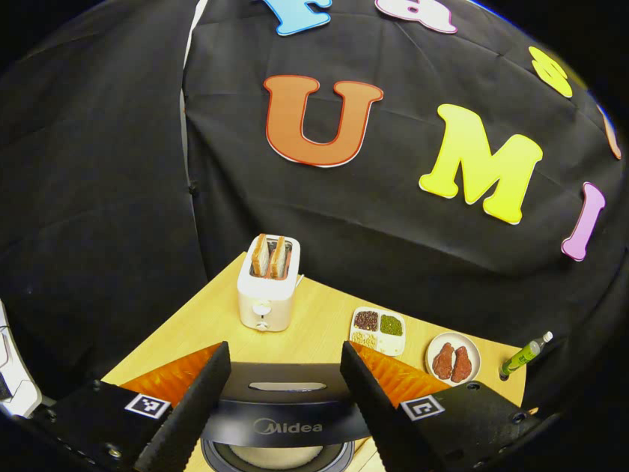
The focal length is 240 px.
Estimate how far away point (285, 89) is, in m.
0.472
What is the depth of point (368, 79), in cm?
39.7
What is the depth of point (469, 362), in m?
0.416
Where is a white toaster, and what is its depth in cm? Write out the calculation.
Location: (268, 287)
Edge pixels: (238, 275), (295, 289)
Size in the image = √((295 - 238)² + (289 - 275)²) = 59 px
Real size ≈ 10.9 cm
Depth = focal length × real size / size in the image = 240 × 10.9 / 59 = 44.3 cm
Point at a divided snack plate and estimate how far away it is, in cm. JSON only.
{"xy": [377, 329], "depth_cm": 52.1}
